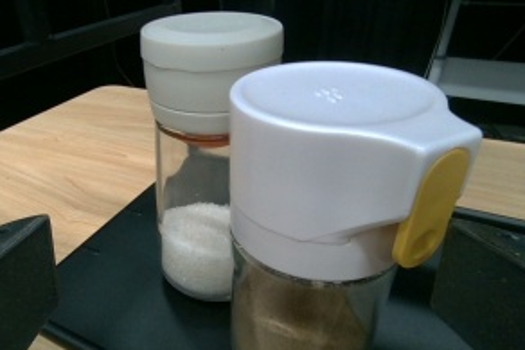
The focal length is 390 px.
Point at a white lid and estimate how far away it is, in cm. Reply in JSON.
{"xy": [344, 126], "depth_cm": 9.0}
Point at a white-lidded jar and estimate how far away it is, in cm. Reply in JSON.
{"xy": [202, 47], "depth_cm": 13.6}
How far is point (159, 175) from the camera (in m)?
0.187
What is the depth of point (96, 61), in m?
1.363
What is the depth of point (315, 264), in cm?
11.1
